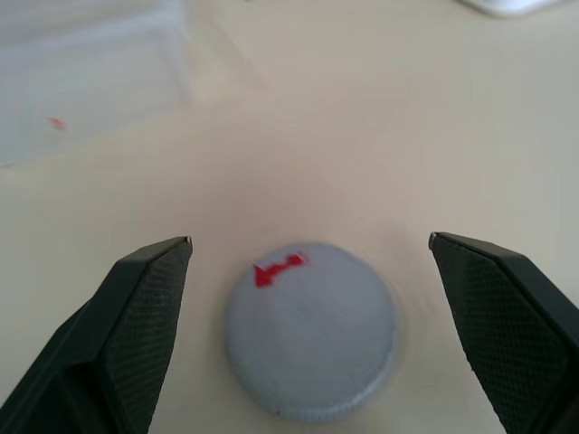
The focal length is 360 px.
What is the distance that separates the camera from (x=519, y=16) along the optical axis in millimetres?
236

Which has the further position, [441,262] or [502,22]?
[502,22]

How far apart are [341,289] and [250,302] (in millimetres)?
27

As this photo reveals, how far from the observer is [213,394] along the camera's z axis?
0.304 feet

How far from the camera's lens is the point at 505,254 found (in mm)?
75

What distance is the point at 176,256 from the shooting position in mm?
89

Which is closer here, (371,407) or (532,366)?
(532,366)

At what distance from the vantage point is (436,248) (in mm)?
94

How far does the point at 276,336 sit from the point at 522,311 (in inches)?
2.35

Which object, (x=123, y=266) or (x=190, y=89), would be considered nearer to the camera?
(x=123, y=266)

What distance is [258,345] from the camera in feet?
0.320

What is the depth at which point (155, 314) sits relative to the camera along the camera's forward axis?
0.240 ft

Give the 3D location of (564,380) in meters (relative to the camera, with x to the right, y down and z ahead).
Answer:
(0.044, 0.027, 0.056)

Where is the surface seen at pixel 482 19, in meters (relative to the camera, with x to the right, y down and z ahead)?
(0.132, -0.128, 0.236)

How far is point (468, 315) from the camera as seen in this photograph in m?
0.081

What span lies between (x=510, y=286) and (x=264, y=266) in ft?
0.221

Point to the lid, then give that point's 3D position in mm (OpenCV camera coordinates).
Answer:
[310,329], at (8, 33, 100)

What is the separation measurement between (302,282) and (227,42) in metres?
0.180
